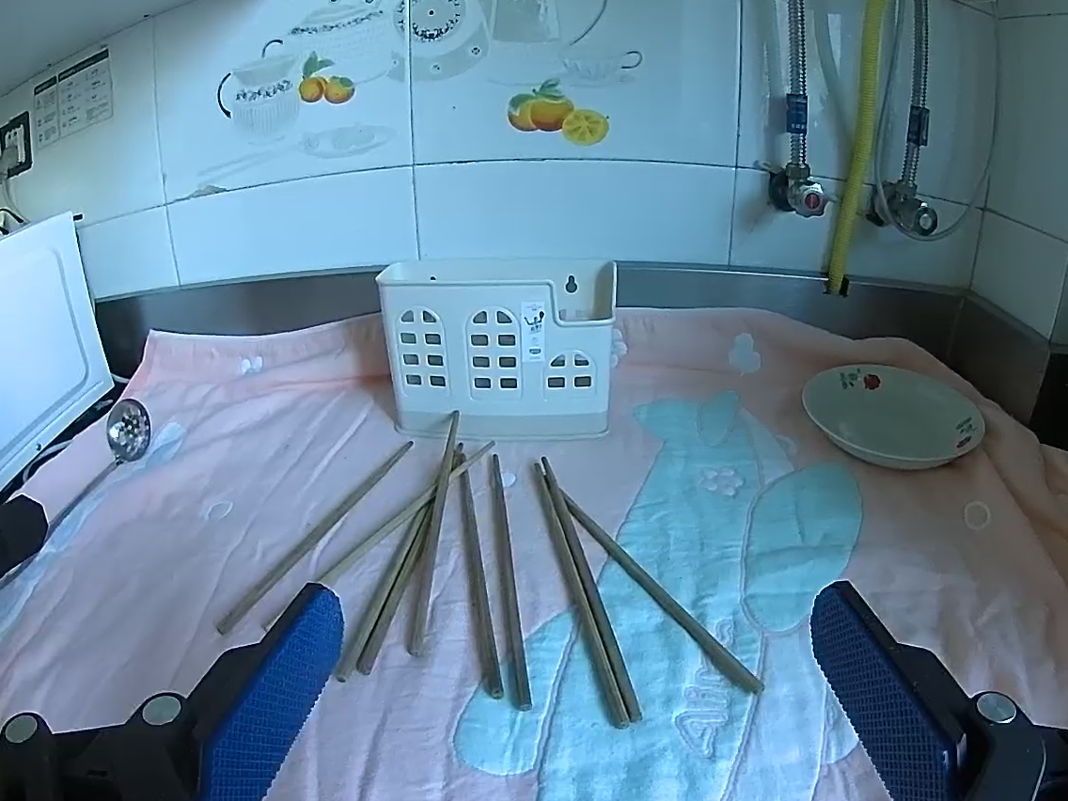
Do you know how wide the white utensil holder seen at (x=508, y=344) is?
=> 18.8 cm
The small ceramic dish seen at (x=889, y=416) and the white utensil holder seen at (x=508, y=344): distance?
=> 37.5 cm
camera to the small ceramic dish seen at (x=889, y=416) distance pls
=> 51.3 cm
